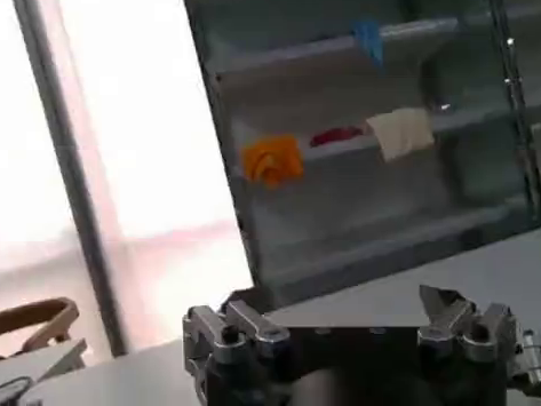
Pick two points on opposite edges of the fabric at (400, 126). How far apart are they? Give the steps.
Actual size ≈ 15.2 cm
Edge pixels: (395, 110), (409, 152)
Size in pixels = sqrt((409 - 395)^2 + (152 - 110)^2) = 44 px
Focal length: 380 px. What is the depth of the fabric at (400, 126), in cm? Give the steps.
Depth = focal length * actual size / size in pixels = 380 * 15.2 / 44 = 131.3 cm
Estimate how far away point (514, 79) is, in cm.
121.7
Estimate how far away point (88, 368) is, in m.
0.600
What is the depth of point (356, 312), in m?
0.569
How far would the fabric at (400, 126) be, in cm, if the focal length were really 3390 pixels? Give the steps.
Depth = focal length * actual size / size in pixels = 3390 * 15.2 / 44 = 1171.1 cm
